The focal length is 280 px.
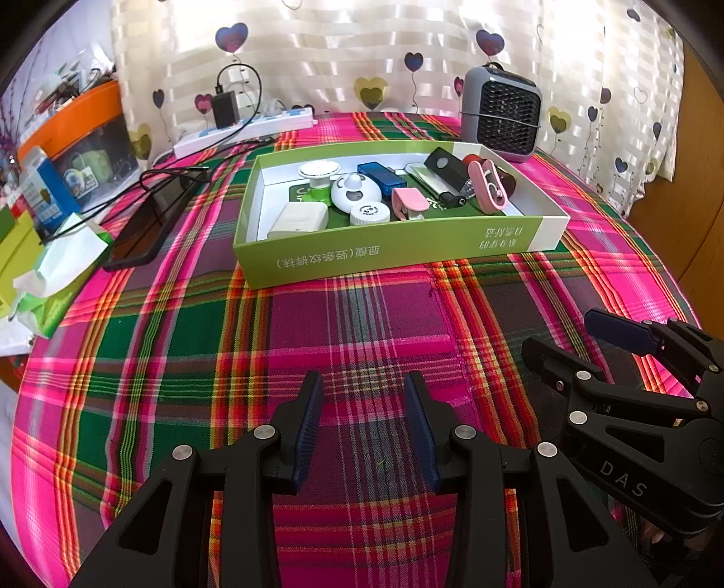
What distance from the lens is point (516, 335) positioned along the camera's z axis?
143 mm

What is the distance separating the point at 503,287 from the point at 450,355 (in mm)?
67

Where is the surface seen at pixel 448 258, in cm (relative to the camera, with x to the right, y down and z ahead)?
(5.7, -3.2, 17.5)

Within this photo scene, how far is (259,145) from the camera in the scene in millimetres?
338

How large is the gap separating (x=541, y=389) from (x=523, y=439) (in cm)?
3.1

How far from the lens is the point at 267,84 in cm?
38.3

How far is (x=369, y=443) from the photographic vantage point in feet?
0.36

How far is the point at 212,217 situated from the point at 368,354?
0.632 feet

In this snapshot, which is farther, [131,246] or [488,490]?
[131,246]

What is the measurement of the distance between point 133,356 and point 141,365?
12 mm

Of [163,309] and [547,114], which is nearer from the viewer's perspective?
[163,309]

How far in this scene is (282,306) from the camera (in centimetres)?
15.5

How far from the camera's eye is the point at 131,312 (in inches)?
6.00

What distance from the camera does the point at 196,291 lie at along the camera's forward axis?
163 mm

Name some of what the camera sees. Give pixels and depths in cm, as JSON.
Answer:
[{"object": "round panda-faced case", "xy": [355, 192], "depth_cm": 19.7}, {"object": "white charger-like block", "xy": [299, 220], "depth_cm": 17.0}, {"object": "pink clip", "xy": [410, 204], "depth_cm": 17.7}, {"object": "cabled phone", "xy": [145, 226], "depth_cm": 20.6}]

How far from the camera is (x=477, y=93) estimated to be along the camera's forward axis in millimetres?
246

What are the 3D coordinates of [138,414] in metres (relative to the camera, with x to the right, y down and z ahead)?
(-0.123, 0.060, 0.109)

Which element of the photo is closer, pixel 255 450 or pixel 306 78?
pixel 255 450
